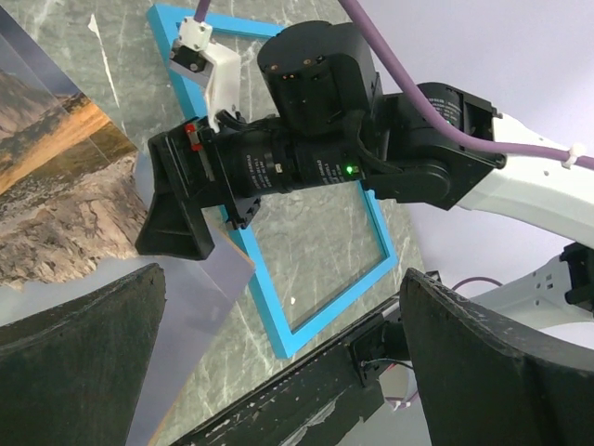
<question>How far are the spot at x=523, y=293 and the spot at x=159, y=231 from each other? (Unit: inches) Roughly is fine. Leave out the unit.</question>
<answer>15</answer>
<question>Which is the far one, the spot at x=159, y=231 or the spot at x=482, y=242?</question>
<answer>spot at x=482, y=242</answer>
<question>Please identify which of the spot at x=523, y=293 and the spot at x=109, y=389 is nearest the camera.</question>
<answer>spot at x=109, y=389</answer>
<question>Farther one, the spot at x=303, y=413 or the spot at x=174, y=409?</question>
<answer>spot at x=303, y=413</answer>
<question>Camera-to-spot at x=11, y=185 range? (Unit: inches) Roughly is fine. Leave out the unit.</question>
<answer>12</answer>
